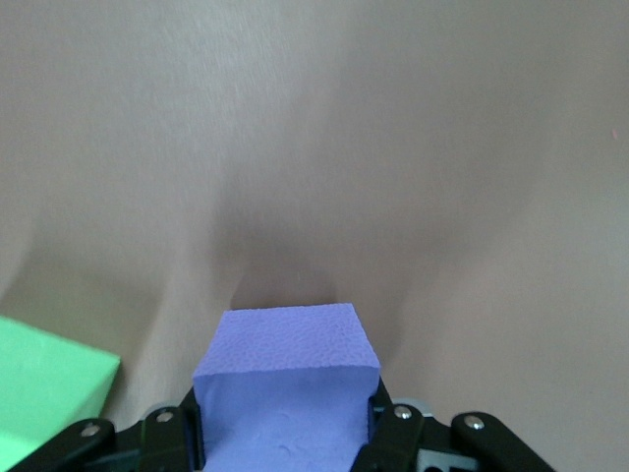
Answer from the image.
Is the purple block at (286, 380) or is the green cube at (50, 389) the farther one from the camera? The green cube
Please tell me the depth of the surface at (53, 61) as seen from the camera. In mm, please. 158 millimeters
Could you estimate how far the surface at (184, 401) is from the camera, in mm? 125 millimeters
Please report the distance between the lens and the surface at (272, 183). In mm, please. 174 millimeters
